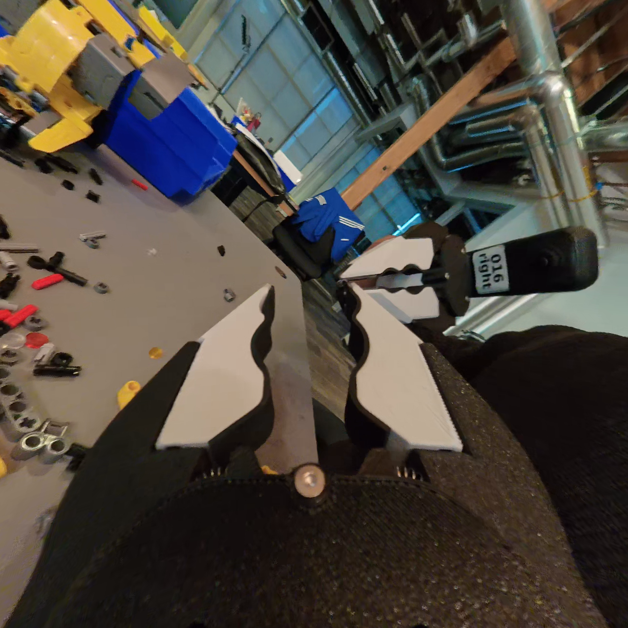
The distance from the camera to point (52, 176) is 210 millimetres.
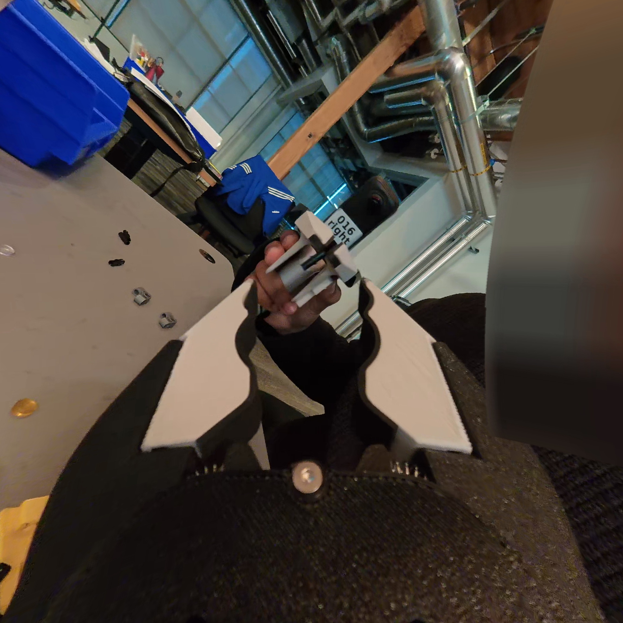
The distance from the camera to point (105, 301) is 209 millimetres.
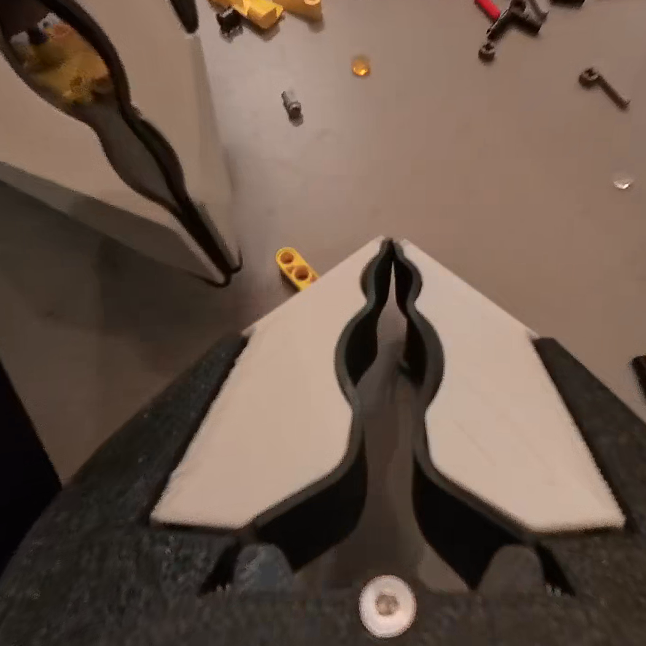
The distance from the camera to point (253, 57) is 209 millimetres.
